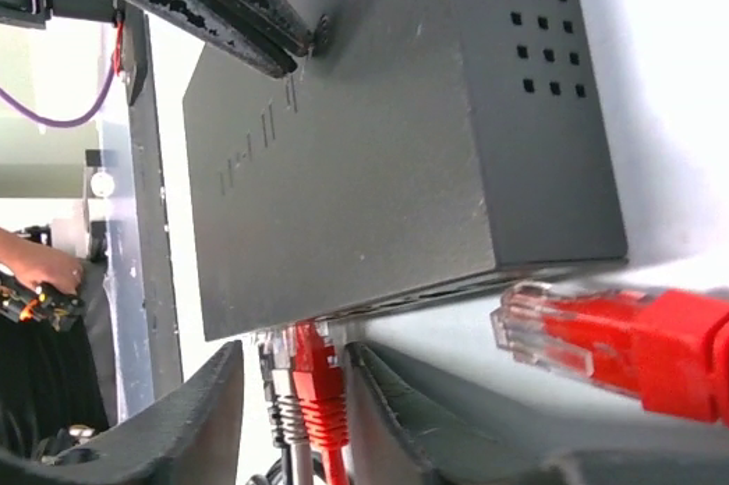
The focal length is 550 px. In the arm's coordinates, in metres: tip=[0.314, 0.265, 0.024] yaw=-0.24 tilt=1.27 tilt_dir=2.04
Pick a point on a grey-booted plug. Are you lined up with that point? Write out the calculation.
Grey-booted plug: at (290, 397)
Where the gripper would land if it went straight down: (302, 354)
Error right in the picture ≈ -0.007 m
Error up in the picture ≈ -0.014 m
Picture right, in the arm's axes = (cos(yaw), sin(yaw)) = (cos(-0.24), sin(-0.24)) = (0.971, -0.238)
Picture up, in the arm's axes = (-sin(yaw), cos(yaw)) = (0.238, 0.971)
Move = error right × picture right + error up × picture up = -0.007 × (0.971, -0.238) + (-0.014) × (0.238, 0.971) = (-0.010, -0.012) m
Goal = tip + move = (0.314, 0.265) + (-0.010, -0.012) = (0.304, 0.253) m
Length of the move = √((-0.010)² + (-0.012)²) = 0.016 m
Lined up (within 0.02 m)? 0.016 < 0.02, so yes
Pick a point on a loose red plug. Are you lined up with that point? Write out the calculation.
Loose red plug: at (614, 337)
Where the gripper would land if it went straight down: (302, 354)
Error right in the picture ≈ 0.085 m
Error up in the picture ≈ 0.016 m
Picture right, in the arm's axes = (cos(yaw), sin(yaw)) = (cos(-0.24), sin(-0.24)) = (0.971, -0.238)
Picture up, in the arm's axes = (-sin(yaw), cos(yaw)) = (0.238, 0.971)
Move = error right × picture right + error up × picture up = 0.085 × (0.971, -0.238) + 0.016 × (0.238, 0.971) = (0.086, -0.005) m
Goal = tip + move = (0.314, 0.265) + (0.086, -0.005) = (0.400, 0.260) m
Length of the move = √(0.086² + (-0.005)²) = 0.086 m
Lined up (within 0.02 m)? 0.086 ≥ 0.02, so no
